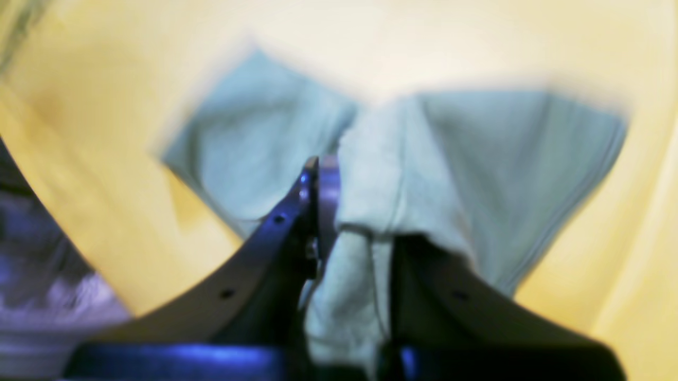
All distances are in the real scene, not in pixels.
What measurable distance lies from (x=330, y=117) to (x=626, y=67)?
0.272m

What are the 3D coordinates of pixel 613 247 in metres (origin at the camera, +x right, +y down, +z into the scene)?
(0.214, 0.044, 0.225)

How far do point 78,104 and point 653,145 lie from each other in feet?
1.930

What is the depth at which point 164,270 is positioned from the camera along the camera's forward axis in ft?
0.879

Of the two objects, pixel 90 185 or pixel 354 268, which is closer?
pixel 354 268

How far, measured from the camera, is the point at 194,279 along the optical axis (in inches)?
10.26

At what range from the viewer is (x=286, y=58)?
316 mm

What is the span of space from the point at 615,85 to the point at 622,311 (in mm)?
192

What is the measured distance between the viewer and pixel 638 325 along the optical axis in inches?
8.20

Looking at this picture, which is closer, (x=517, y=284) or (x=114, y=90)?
(x=517, y=284)

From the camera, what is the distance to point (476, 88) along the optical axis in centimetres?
27.1

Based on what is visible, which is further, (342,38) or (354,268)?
(342,38)

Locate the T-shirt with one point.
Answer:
(476, 158)

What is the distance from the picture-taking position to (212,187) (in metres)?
0.275

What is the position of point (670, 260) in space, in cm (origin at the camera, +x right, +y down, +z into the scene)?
(25.3, 5.3, 21.7)

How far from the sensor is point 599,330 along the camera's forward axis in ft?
0.690

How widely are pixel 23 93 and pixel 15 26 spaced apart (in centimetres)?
13.6

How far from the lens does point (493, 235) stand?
0.716ft
